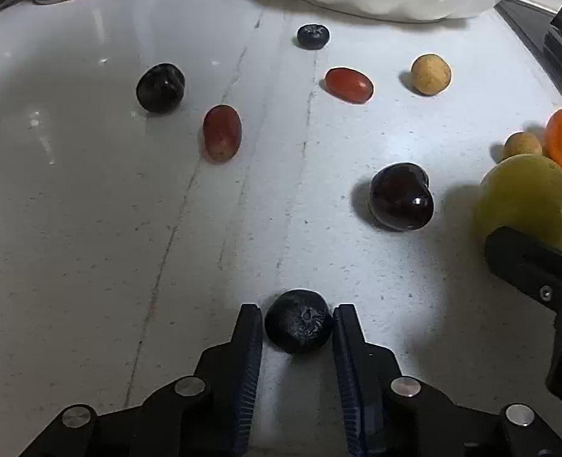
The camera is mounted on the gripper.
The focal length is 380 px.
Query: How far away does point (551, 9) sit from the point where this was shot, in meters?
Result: 0.39 m
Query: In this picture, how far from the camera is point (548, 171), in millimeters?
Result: 118 mm
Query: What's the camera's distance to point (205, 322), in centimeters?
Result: 13 cm
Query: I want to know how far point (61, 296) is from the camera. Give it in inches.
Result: 5 in
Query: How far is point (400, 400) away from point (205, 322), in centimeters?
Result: 8 cm
